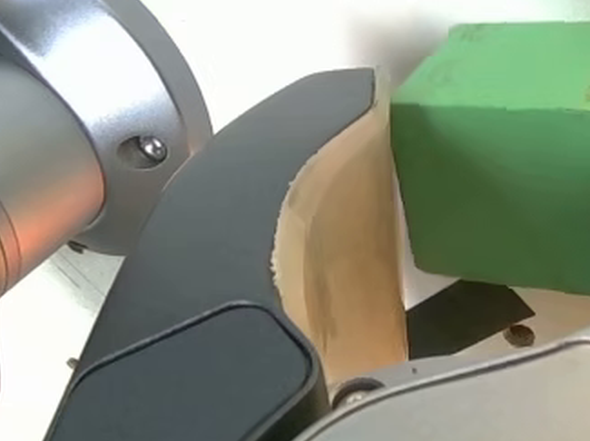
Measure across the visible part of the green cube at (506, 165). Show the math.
Real size: about 5.3 cm
Opposite edges: (493, 281), (524, 23)
Size in the image = sqrt((524 - 493)^2 + (281 - 23)^2) = 260 px
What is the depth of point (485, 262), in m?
0.130
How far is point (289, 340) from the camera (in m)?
0.070
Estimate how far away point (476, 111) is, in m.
0.117
